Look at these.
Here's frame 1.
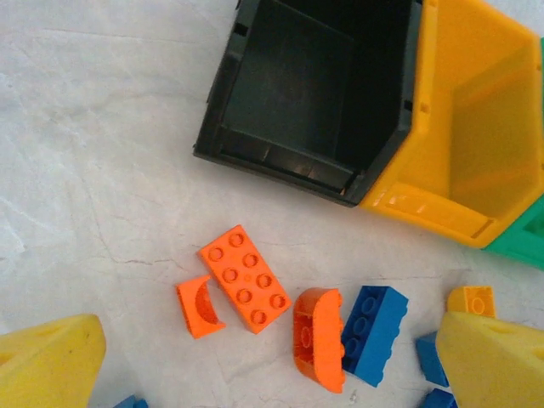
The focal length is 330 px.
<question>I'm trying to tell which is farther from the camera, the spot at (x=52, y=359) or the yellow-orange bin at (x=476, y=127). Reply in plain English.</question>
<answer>The yellow-orange bin at (x=476, y=127).</answer>
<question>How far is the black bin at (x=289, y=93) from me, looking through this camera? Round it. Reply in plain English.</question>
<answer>Somewhere near 27 cm.</answer>
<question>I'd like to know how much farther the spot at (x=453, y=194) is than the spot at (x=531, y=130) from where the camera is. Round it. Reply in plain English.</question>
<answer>My estimate is 5 cm.</answer>
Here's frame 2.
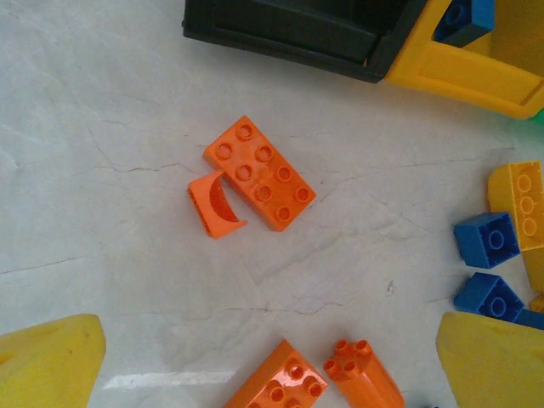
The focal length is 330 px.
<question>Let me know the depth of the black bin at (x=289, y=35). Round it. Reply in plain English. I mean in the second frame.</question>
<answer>Somewhere near 18 cm.</answer>
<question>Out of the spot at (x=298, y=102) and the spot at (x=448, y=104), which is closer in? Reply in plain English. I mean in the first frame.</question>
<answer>The spot at (x=298, y=102) is closest.</answer>
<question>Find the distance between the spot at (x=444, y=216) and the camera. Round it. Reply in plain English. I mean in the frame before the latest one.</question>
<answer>The spot at (x=444, y=216) sits about 25 cm away.</answer>
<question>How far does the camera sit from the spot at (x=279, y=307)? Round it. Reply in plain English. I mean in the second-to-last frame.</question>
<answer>Depth: 21 cm.</answer>
